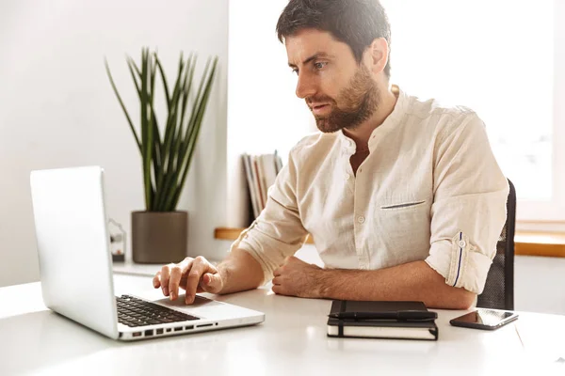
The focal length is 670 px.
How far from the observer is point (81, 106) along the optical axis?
3332 millimetres

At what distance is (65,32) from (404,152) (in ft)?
7.55

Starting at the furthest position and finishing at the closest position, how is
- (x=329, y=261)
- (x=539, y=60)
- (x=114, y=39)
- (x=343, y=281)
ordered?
(x=114, y=39) > (x=539, y=60) > (x=329, y=261) > (x=343, y=281)

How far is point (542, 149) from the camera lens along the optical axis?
2.64 m

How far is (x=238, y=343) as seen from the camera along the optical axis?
1.08 m

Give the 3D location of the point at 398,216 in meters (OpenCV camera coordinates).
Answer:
(0.30, 0.07, 1.70)

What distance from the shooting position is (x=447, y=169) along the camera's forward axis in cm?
161

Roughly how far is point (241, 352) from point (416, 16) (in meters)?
2.16

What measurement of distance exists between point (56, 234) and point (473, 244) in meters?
0.90

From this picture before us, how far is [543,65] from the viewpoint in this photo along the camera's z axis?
8.59 ft

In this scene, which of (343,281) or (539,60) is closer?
(343,281)

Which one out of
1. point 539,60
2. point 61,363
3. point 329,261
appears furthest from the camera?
point 539,60

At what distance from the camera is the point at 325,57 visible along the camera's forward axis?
5.82 feet

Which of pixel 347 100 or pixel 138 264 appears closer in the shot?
pixel 347 100

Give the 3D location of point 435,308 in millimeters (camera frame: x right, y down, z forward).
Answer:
(331, 262, 1446)

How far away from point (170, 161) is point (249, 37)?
681 millimetres

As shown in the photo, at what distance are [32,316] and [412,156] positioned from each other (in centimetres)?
97

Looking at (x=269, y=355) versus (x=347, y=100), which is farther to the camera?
(x=347, y=100)

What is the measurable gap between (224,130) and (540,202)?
1.33m

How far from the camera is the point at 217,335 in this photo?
3.73 ft

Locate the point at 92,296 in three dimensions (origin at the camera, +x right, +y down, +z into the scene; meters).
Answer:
(-0.31, 0.18, 1.09)

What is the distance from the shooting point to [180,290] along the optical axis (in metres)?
1.57

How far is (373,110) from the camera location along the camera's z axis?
1832 millimetres
